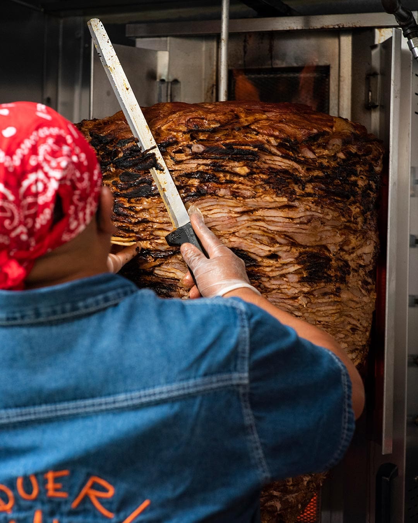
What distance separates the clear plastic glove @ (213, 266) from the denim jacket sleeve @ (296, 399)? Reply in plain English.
It comes to 0.34 metres.
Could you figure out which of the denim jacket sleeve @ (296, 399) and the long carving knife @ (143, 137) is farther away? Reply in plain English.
The long carving knife, I'd say.
